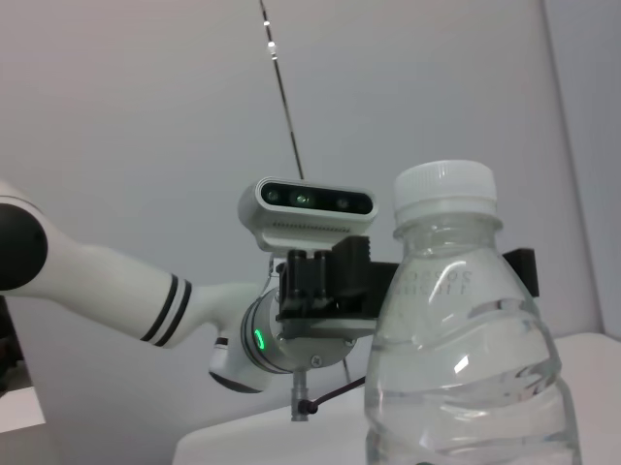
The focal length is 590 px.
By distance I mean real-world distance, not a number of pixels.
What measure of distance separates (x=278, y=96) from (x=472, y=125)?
0.840 feet

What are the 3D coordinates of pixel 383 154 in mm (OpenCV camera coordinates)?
(87, -104, 768)

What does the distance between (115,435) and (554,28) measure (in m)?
0.77

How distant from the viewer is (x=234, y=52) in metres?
0.73

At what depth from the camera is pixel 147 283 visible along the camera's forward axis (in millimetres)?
418

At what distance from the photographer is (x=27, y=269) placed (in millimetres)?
373

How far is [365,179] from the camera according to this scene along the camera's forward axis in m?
0.77

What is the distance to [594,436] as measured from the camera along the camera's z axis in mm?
564

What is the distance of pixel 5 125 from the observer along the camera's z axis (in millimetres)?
700

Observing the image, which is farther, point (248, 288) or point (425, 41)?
point (425, 41)

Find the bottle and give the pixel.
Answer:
(457,368)

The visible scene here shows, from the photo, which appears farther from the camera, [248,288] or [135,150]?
[135,150]

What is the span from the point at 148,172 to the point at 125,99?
0.09m

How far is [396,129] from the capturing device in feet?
2.51

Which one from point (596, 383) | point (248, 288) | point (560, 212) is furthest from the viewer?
point (560, 212)

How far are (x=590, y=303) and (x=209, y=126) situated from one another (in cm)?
57.3

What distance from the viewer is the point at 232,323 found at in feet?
1.42

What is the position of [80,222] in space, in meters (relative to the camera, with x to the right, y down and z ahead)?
(-0.292, -0.014, 0.728)
